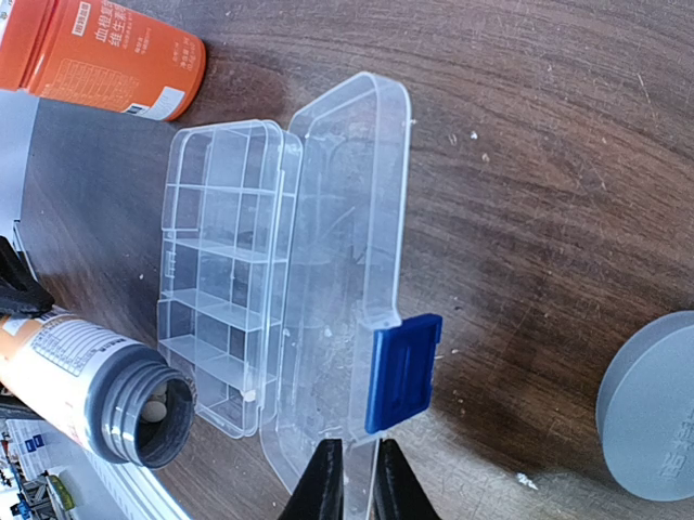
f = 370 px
[request] Distance-wise, which is closer to the fingertips: the blue latch or the lid seen at (646, 389)?
[A] the lid [B] the blue latch
[reply] [B]
